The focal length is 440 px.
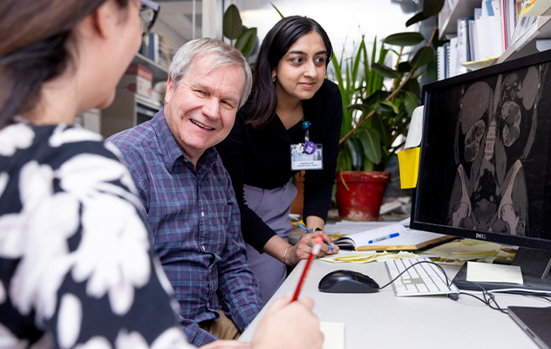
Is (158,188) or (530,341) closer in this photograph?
(530,341)

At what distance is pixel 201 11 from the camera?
123 inches

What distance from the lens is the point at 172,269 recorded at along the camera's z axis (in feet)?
3.60

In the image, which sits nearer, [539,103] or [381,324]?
[381,324]

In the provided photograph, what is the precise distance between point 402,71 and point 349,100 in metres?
0.35

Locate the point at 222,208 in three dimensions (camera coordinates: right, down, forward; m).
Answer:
(-0.16, 0.10, 1.29)

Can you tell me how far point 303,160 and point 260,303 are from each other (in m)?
0.66

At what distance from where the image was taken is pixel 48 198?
38 centimetres

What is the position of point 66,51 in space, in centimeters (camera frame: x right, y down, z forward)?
(-21, -12, 44)

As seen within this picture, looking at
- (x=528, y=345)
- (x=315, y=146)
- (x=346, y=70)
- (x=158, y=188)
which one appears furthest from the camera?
(x=346, y=70)

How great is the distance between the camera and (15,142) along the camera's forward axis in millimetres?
398

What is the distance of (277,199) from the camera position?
6.20ft

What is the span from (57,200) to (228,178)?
3.32ft

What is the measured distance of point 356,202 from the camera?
2.39 m

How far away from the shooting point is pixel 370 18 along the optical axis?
117 inches

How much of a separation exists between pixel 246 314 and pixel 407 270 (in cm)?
49

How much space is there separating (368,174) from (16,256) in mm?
2102

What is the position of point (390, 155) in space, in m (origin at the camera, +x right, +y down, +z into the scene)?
(0.68, -0.11, 2.58)

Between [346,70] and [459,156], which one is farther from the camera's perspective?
[346,70]

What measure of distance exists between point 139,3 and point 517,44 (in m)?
1.02

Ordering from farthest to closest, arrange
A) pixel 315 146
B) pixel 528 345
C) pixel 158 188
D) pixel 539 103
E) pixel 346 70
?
1. pixel 346 70
2. pixel 315 146
3. pixel 158 188
4. pixel 539 103
5. pixel 528 345

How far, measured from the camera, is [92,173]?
15.7 inches

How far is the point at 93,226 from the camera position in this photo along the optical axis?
38 cm
